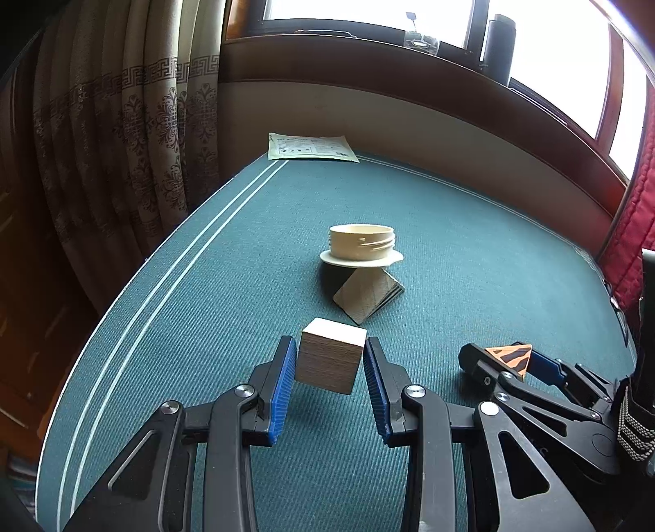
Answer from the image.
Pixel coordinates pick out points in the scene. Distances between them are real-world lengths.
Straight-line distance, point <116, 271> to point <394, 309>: 32 in.
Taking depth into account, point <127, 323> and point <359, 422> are 7 in apart.
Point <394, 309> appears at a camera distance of 7 in.
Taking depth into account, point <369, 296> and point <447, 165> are 16 in apart.
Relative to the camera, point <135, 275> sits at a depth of 7 in.
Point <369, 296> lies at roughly 7 in from the camera.
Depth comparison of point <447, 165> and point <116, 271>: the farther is point <116, 271>.
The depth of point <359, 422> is 5 in.
